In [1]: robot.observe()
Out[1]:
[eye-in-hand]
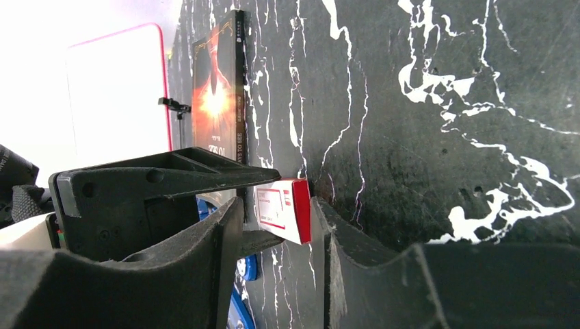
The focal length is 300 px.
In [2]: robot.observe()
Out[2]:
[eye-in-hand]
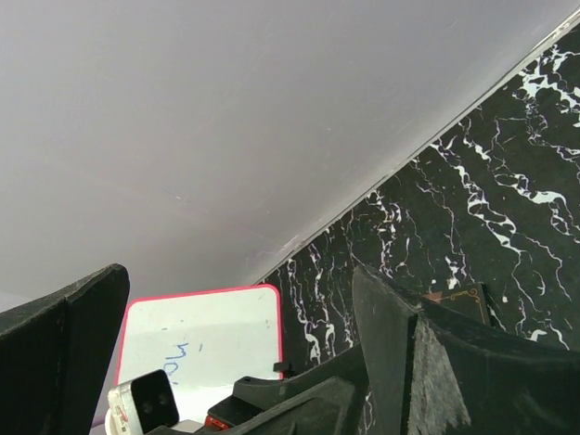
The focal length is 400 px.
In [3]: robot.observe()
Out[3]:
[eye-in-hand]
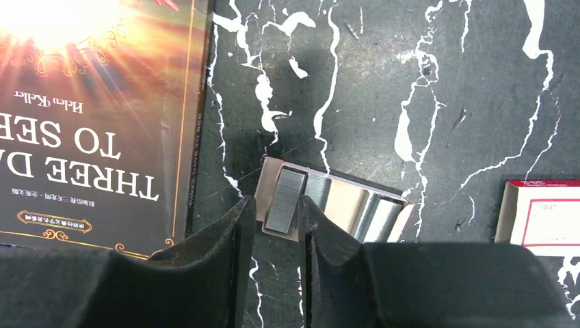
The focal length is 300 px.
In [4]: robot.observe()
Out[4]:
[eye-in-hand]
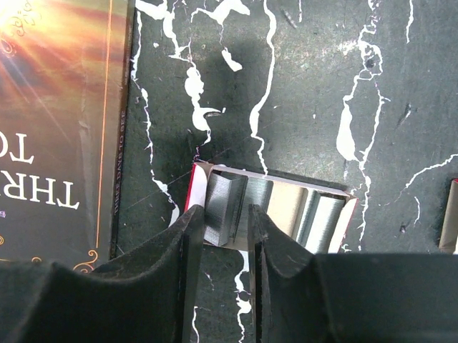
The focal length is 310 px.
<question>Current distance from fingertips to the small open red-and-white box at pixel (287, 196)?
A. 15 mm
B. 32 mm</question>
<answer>B. 32 mm</answer>
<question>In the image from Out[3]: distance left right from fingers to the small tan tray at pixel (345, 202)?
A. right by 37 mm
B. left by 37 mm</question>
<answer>A. right by 37 mm</answer>
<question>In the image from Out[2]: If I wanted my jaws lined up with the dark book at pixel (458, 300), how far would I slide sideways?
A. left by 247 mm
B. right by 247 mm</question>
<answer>B. right by 247 mm</answer>
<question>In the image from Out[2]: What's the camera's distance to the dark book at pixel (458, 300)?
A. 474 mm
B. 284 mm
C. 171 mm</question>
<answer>A. 474 mm</answer>
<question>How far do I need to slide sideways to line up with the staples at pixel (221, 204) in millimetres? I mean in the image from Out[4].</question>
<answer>Left by 1 mm.</answer>
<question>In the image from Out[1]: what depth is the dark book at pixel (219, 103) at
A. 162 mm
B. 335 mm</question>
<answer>B. 335 mm</answer>
